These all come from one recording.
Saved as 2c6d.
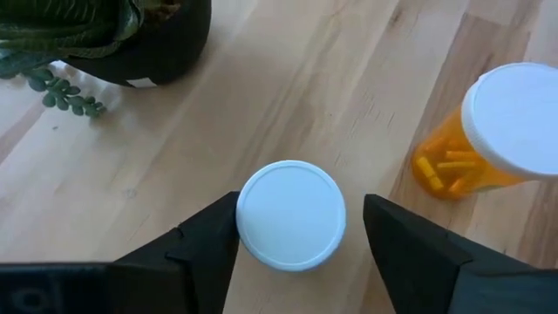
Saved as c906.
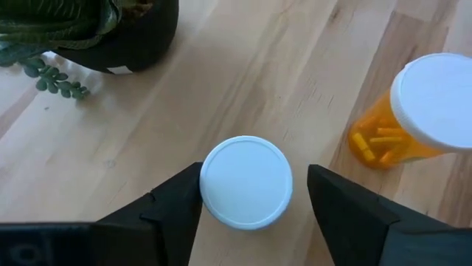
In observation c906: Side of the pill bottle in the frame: right.
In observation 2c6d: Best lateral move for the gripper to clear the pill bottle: left.
